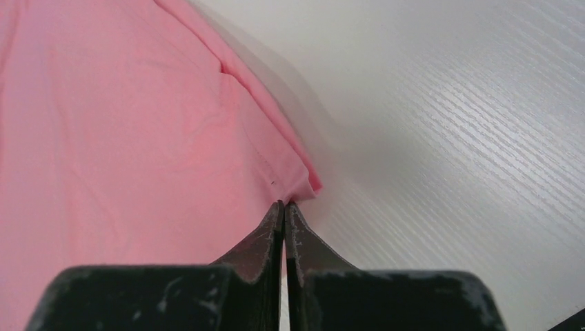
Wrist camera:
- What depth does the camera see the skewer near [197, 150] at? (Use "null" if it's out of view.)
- null
- What is the depth value of the spot at pixel [21, 41]?
- The z-distance from the camera to the spot at pixel [21, 41] is 28.3 cm.
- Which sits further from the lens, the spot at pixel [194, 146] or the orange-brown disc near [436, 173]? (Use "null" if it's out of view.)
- null
- Locate the tabletop and estimate the distance from the camera (cm). (Use "null" if it's out of view.)
- [483, 103], 15.2 cm
